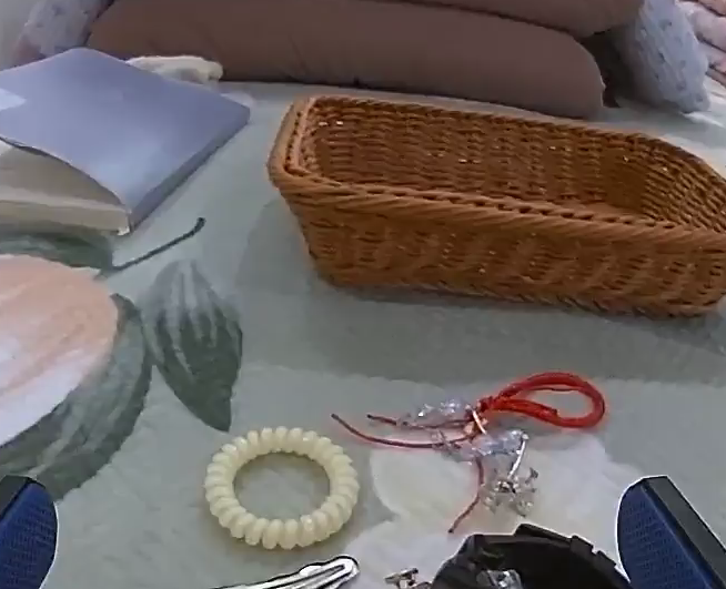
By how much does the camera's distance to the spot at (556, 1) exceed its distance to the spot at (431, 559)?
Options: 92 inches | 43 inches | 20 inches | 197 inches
20 inches
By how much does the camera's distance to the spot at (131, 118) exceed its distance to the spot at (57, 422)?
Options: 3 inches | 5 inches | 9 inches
9 inches
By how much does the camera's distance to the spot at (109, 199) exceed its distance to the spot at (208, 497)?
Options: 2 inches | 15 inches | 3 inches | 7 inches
7 inches
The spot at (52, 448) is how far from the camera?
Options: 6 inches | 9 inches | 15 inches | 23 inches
9 inches
